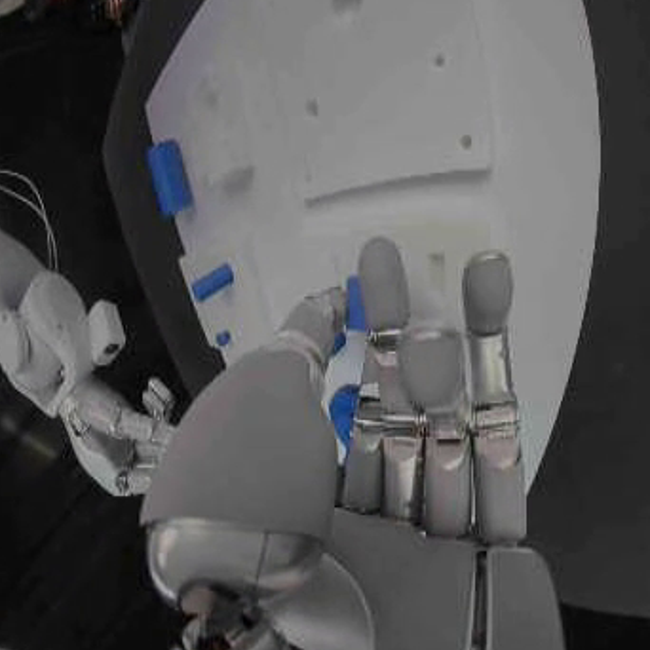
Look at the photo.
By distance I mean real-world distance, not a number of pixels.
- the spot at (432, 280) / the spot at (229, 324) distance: 9 inches
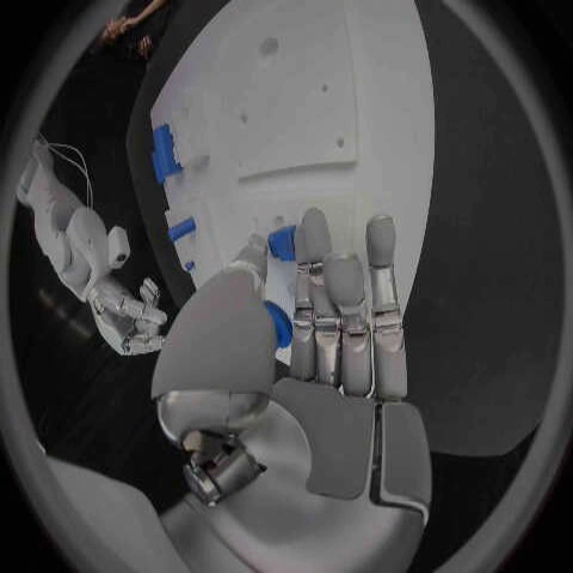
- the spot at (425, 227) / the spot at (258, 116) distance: 6 inches
